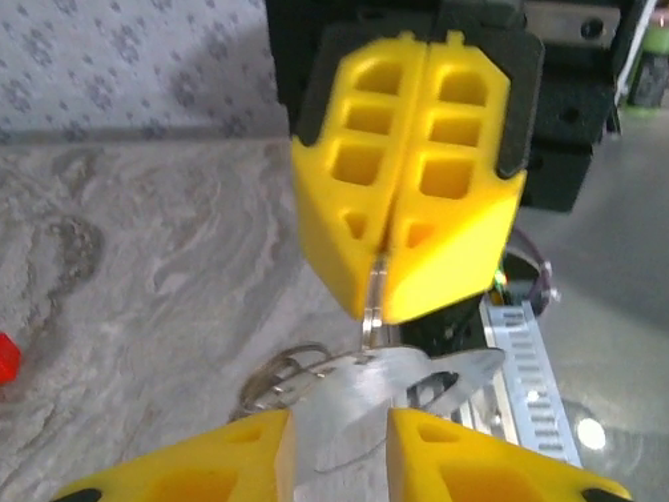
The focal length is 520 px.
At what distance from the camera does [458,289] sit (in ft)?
0.376

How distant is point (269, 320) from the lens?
1.524 ft

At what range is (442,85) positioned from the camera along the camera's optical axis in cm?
11.8

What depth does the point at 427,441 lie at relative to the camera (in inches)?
3.03

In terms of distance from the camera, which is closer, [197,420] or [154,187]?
[197,420]

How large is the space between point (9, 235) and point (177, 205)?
0.179 metres

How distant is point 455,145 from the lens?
4.32 inches

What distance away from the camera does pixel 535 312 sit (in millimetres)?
463

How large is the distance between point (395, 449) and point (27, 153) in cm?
71.9

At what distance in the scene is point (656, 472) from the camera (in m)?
0.364

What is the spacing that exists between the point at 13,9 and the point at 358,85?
68.5 centimetres

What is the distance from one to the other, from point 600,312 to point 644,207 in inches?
6.51

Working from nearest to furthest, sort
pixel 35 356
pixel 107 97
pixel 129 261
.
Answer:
1. pixel 35 356
2. pixel 129 261
3. pixel 107 97

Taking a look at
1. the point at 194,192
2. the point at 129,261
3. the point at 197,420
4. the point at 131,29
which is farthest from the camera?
the point at 131,29

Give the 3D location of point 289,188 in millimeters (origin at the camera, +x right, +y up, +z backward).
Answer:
(-51, 71, -592)

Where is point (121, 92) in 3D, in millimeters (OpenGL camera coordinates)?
(-288, 214, -698)

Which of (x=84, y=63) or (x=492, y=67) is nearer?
(x=492, y=67)

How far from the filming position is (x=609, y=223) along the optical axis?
0.537 m

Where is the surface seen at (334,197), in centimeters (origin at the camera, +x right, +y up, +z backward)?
(0.0, 1.1, -10.8)

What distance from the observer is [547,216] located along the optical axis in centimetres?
54.6

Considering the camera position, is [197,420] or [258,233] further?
[258,233]

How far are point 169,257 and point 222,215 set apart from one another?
0.077 meters

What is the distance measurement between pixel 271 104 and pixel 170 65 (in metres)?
0.139
